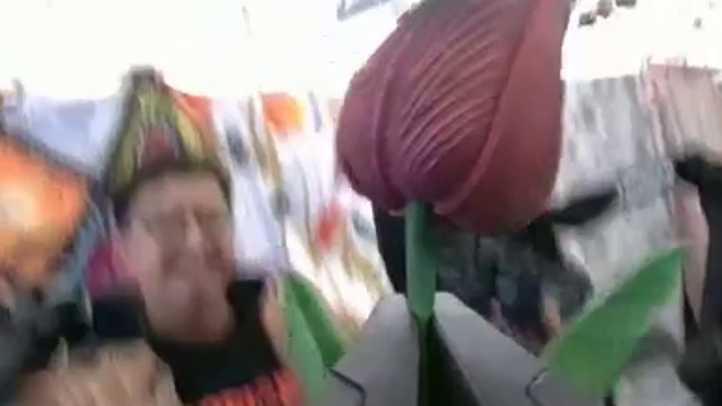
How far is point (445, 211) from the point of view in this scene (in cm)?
9.7

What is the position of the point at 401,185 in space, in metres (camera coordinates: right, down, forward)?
(0.006, -0.003, 0.098)

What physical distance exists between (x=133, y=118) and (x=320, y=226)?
2.371 ft

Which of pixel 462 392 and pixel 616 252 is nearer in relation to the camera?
pixel 462 392

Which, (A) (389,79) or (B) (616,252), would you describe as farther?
(B) (616,252)

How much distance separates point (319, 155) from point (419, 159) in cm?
205.9

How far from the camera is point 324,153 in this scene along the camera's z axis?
7.090ft

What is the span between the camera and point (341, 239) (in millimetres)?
2166

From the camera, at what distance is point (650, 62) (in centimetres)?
309.6

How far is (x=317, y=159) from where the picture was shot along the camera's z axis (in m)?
2.140

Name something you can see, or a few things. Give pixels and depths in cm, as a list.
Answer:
- pink-maroon tulip (460,86): 9.5 cm

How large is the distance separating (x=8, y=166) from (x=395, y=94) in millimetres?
1677

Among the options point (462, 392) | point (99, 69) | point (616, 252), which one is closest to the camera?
point (462, 392)

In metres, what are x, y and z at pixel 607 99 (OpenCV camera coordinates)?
(1.189, -0.498, 2.931)

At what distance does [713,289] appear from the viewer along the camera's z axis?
2.892 feet

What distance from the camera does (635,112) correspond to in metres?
2.977

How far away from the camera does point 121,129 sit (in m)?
1.705

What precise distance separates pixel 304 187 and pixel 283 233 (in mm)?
187
